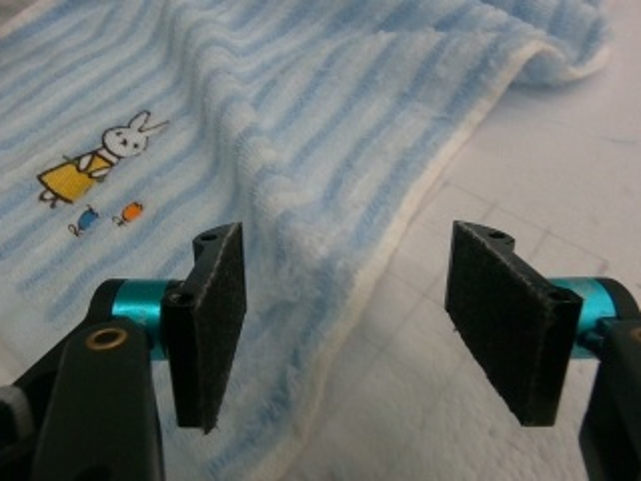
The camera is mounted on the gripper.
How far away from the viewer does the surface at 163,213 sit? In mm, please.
159
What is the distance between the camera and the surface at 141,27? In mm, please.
240
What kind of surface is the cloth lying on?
A white surface with faint grid lines
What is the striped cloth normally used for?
It looks like a towel, which is used for drying things.
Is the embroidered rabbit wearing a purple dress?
No, its dress is yellow.
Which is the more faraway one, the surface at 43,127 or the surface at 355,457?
surface at 43,127
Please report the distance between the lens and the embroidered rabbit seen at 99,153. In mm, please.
180
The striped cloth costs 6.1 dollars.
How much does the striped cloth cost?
6.1 dollars
